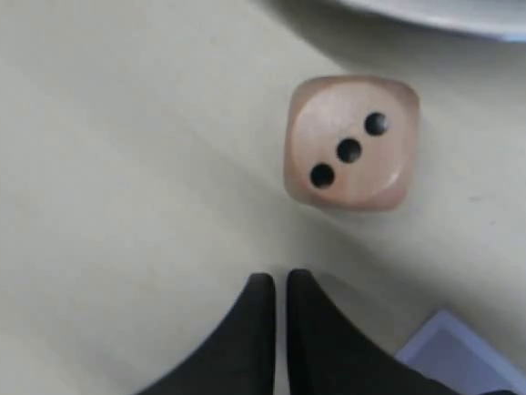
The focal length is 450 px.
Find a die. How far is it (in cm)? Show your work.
Location: (352, 125)
Edge pixels: (344, 207), (357, 76)
Size in the image = √((357 − 344)² + (207 − 76)²) = 132 px
Physical size ≈ 3.0 cm
Depth = focal length × physical size / size in the image = 450 × 3.0 / 132 = 10.2 cm
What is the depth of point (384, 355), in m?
0.07
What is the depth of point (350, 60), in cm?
12.8
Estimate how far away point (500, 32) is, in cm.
7.9
